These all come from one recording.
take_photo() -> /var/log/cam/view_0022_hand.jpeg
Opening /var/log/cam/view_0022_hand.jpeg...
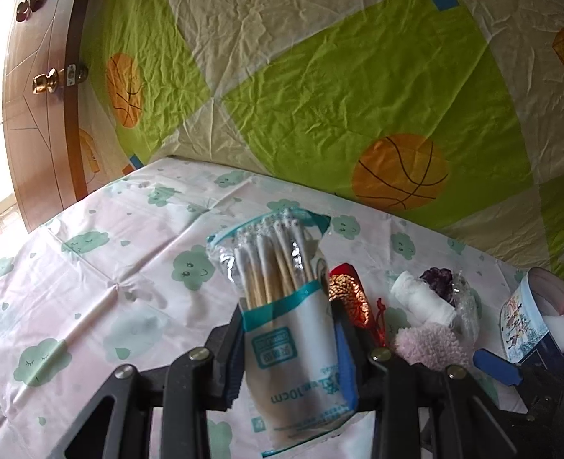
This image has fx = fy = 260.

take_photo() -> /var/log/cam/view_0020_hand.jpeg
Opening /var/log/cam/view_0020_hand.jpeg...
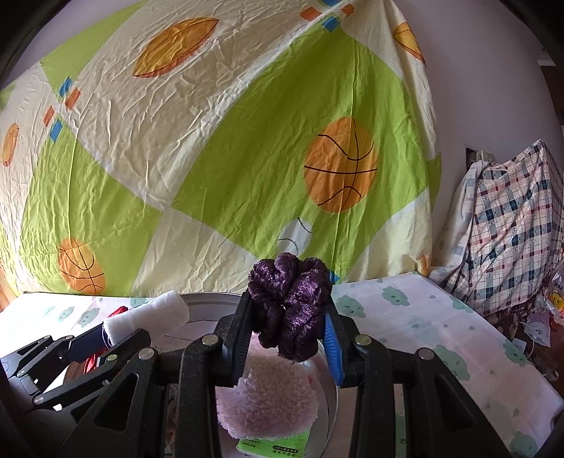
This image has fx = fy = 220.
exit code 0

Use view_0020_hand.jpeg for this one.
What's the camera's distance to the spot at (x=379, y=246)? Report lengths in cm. 39.3 cm.
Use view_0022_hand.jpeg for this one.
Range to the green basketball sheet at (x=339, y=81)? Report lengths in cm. 30.6 cm.
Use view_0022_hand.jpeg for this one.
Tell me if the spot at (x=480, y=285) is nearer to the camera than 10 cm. Nope.
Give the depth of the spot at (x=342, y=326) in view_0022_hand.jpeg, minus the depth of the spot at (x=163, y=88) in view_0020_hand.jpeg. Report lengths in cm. -14.1 cm.
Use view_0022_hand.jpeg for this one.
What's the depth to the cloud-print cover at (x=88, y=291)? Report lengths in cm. 19.0 cm.
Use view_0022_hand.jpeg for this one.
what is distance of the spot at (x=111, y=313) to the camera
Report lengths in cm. 17.9 cm.
